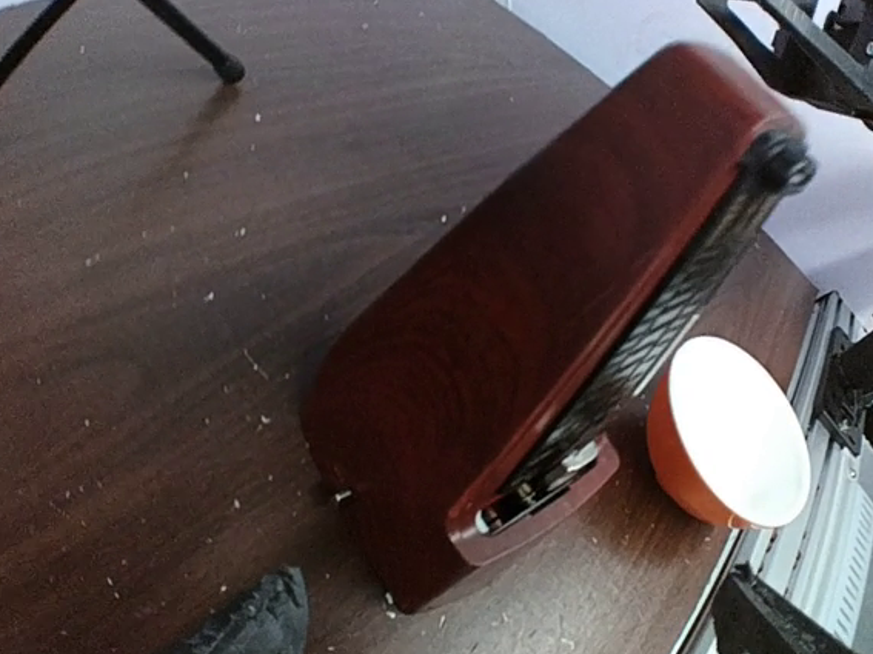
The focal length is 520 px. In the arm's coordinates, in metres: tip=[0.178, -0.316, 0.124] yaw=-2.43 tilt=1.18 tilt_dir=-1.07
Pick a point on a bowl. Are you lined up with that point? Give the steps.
Bowl: pixel (729, 453)
Where the gripper would land if it went straight down: (378, 646)
Gap right in the picture ≈ 0.196 m
Gap up in the picture ≈ 0.119 m
Picture right, in the arm's axes = (cos(yaw), sin(yaw)) = (cos(-2.43), sin(-2.43)) = (-0.757, -0.653)
Picture up, in the arm's axes = (-sin(yaw), cos(yaw)) = (0.653, -0.757)
Move = gap right * picture right + gap up * picture up = 0.196 * (-0.757, -0.653) + 0.119 * (0.653, -0.757) = (-0.071, -0.218) m
New position = tip + move = (0.178, -0.316) + (-0.071, -0.218) = (0.107, -0.534) m
Length of the move = sqrt((-0.071)^2 + (-0.218)^2) = 0.229 m
Lined up (within 0.02 m)? 0.229 >= 0.02, so no
